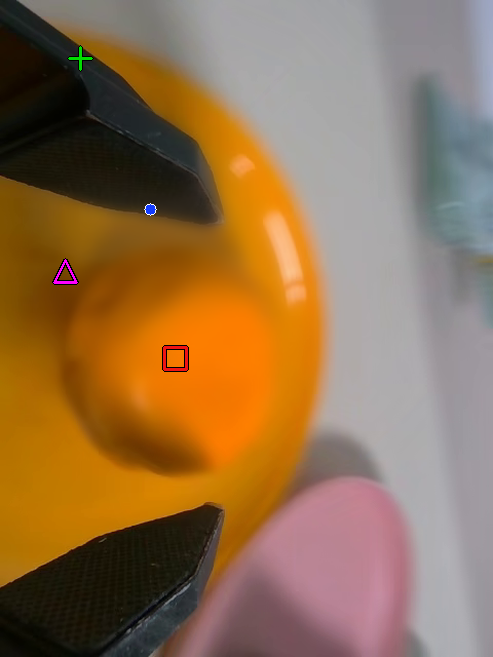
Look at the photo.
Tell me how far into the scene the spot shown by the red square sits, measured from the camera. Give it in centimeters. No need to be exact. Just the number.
10
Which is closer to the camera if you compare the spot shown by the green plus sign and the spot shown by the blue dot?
spot shown by the green plus sign
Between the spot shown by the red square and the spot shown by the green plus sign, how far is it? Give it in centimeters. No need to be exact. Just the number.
6
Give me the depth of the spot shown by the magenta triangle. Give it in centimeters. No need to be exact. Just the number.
12
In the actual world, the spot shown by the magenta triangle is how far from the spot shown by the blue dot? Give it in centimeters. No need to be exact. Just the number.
4
